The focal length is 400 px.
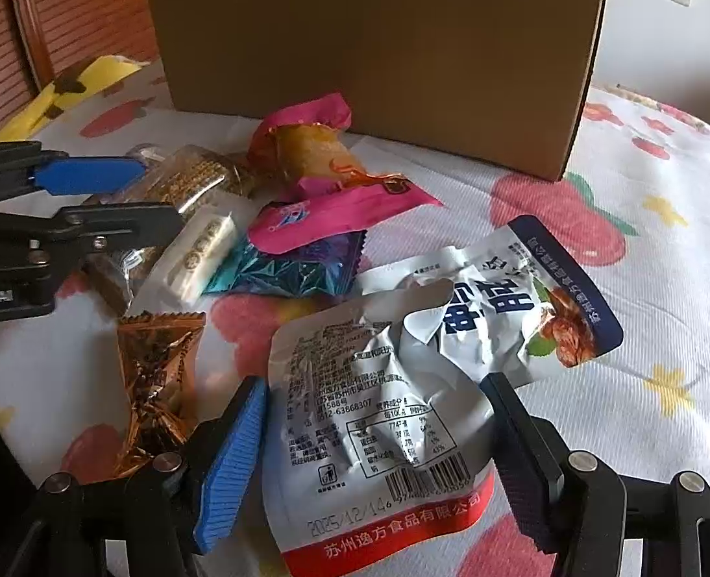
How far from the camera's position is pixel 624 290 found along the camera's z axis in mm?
146

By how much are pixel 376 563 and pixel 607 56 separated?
203.1cm

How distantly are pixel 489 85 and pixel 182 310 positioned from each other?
0.18 meters

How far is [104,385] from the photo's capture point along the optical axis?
0.417 ft

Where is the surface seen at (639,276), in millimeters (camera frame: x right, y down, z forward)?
(130, -5, 150)

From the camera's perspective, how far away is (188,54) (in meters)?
0.24

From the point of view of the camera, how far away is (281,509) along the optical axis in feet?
0.29

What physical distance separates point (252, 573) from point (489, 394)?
83 millimetres

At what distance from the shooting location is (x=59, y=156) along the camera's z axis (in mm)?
146

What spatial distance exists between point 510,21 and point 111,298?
0.22 metres

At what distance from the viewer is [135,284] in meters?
0.15

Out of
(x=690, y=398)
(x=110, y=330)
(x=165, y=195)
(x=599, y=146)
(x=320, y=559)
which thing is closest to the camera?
(x=320, y=559)

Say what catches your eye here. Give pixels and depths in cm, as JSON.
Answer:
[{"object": "white bar", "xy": [202, 254], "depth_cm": 14.9}, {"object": "copper wrapper", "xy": [156, 370], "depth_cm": 11.3}, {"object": "teal packet", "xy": [292, 267], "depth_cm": 14.5}]

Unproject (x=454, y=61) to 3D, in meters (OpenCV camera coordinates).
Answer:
(0.049, -0.113, 0.173)

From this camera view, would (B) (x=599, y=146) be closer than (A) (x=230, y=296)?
No

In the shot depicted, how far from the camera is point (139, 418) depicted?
102 millimetres

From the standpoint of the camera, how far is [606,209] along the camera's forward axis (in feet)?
0.60

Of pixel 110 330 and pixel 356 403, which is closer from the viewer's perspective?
pixel 356 403
